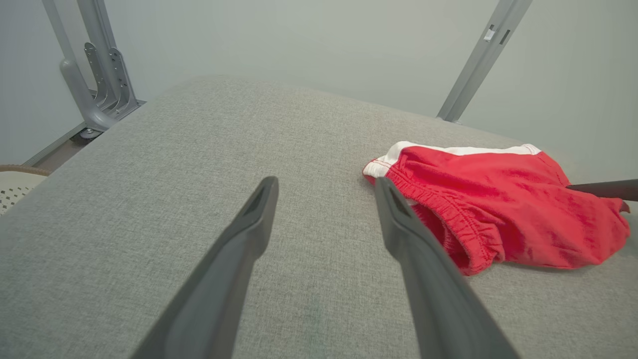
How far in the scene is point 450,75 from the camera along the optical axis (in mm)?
656

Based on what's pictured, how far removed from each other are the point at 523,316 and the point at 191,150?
33.6 centimetres

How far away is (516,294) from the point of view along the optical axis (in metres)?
0.194

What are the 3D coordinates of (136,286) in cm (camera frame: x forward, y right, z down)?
(15.6, -12.6, 7.9)

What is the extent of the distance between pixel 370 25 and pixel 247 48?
13.08 inches

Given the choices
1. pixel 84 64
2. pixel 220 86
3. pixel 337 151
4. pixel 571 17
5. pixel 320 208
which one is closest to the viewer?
pixel 320 208

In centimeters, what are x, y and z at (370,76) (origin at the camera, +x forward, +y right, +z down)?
(67.9, 13.4, -26.3)

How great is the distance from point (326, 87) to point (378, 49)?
17.3cm

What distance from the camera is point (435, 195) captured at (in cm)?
19.9

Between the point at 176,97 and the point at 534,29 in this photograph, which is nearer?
the point at 176,97

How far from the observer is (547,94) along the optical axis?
664 mm

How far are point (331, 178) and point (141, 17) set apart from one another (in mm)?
758

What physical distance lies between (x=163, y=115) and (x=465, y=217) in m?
0.350

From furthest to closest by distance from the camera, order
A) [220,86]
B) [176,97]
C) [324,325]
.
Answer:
[220,86]
[176,97]
[324,325]

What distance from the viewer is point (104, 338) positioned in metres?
0.134

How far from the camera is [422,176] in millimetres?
226

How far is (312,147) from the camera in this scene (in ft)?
0.935

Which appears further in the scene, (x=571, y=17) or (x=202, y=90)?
(x=571, y=17)

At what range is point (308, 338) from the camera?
0.153m

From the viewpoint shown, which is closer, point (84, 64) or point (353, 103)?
point (353, 103)

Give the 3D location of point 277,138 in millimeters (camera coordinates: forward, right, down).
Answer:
(288, -53, -38)

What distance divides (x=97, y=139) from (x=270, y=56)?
0.502 metres

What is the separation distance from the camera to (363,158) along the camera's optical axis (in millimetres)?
286
